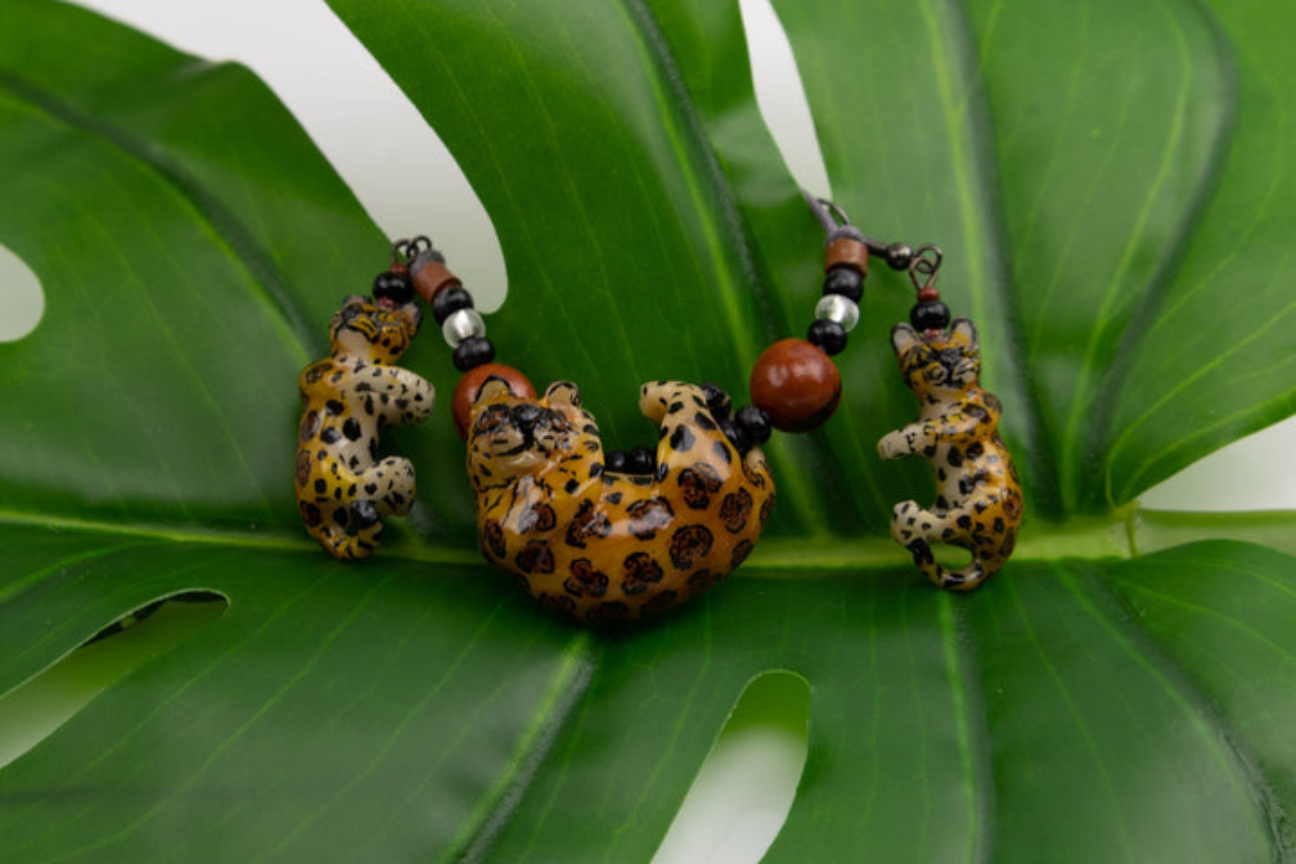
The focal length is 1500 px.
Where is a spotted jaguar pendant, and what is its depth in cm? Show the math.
Location: (954, 456)
Opposite edges: (936, 330), (969, 589)
Apparent span = √((969 − 936)² + (589 − 330)²) = 261 px
True span ≈ 2.8 cm
Depth = focal length × true span / apparent span = 1500 × 2.8 / 261 = 16.1 cm
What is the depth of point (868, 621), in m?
0.159
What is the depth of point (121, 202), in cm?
17.2
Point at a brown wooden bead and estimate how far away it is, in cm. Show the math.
Location: (796, 386)
Opposite edges: (773, 344), (818, 425)
Apparent span = √((818 − 773)² + (425 − 344)²) = 93 px
True span ≈ 1.0 cm
Depth = focal length × true span / apparent span = 1500 × 1.0 / 93 = 16.1 cm
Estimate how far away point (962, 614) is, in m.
0.159
